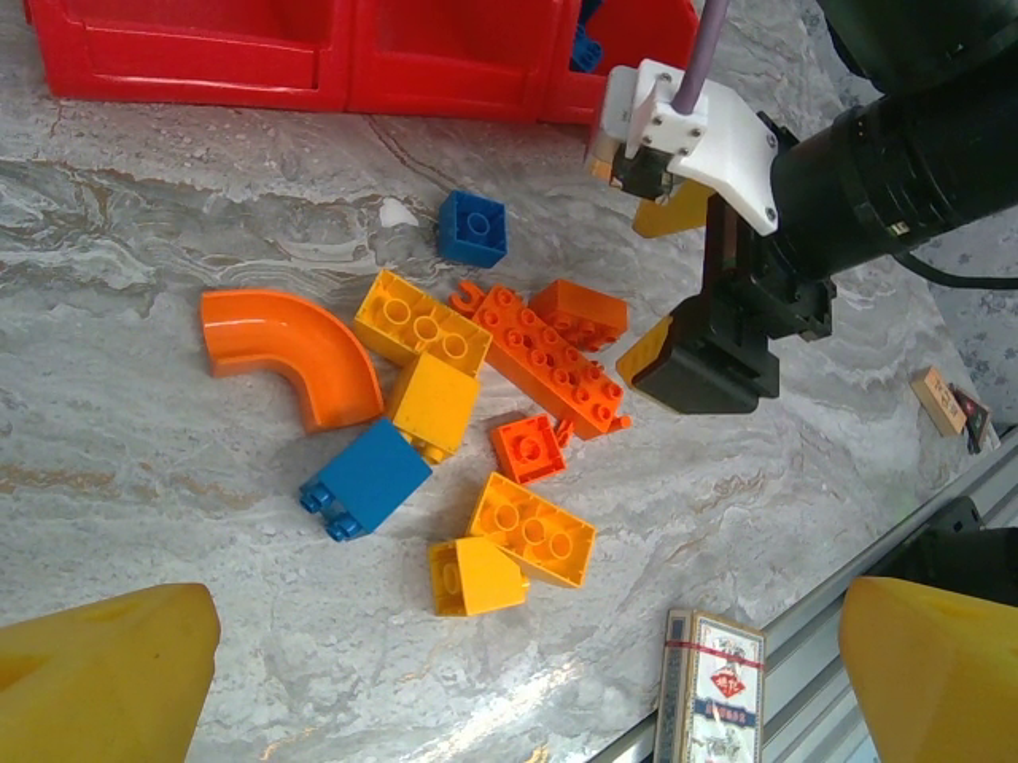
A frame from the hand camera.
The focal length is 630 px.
Does the width of the blue block at [361, 485] exceed 5 cm? (yes/no) -> No
What's the depth of the orange curved brick at [260, 329] in this frame (centimeters)? A rough figure will do. -> Approximately 26 cm
How far away from the viewer does the blue block at [361, 485] sit (centimeters)? A rough figure will do. -> Approximately 25 cm
